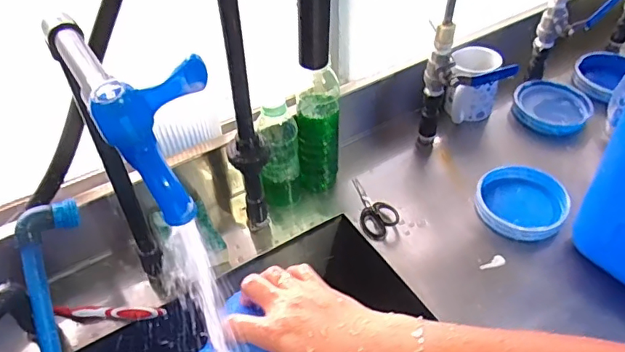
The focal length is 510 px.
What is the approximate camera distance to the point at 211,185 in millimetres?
743

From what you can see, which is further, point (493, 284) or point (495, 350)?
point (493, 284)

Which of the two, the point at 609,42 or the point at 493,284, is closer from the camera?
the point at 493,284

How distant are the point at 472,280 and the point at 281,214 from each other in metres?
0.279

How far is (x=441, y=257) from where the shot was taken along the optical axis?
2.165 feet

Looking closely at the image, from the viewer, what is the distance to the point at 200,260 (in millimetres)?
324

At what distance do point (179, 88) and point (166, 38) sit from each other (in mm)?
427

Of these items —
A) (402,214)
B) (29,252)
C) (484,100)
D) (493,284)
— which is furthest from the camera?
(484,100)

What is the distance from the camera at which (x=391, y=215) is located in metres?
0.716

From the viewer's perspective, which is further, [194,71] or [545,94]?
[545,94]

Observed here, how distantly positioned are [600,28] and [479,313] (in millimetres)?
676

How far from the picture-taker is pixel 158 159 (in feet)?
0.958

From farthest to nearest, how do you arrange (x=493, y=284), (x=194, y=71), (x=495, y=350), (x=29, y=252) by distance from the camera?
1. (x=493, y=284)
2. (x=29, y=252)
3. (x=495, y=350)
4. (x=194, y=71)

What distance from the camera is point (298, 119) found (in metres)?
0.676

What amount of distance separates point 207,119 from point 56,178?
0.215 metres

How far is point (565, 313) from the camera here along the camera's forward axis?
0.617 meters

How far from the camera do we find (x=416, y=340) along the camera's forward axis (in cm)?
36.5

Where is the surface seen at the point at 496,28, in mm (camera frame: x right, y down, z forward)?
(325, -262, 896)

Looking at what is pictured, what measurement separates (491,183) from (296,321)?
452 mm

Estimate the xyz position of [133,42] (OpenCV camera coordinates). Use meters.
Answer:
(-0.230, -0.171, 0.649)

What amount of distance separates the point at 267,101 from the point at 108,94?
0.589 meters

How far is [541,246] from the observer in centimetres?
67.6

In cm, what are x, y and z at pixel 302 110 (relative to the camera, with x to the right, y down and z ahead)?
(-1.3, -8.9, 69.3)
